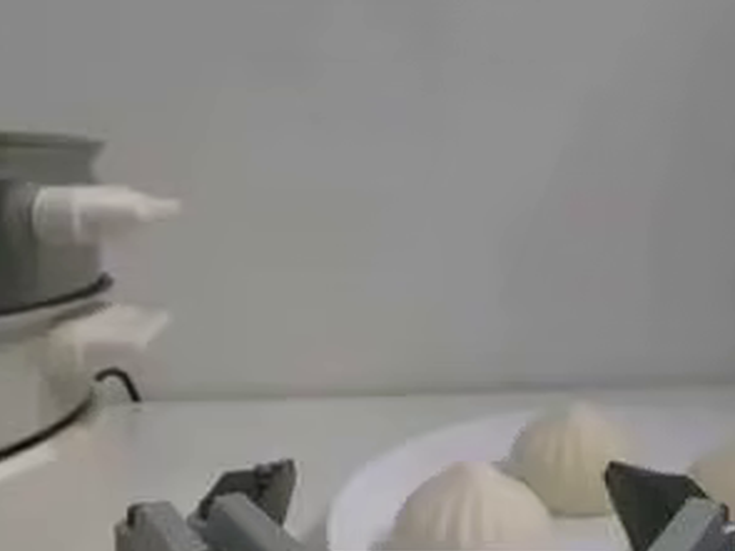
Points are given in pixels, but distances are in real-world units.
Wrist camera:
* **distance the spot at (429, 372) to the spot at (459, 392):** 1.3 inches.
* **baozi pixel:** (462, 509)
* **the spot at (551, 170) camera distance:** 25.6 inches.
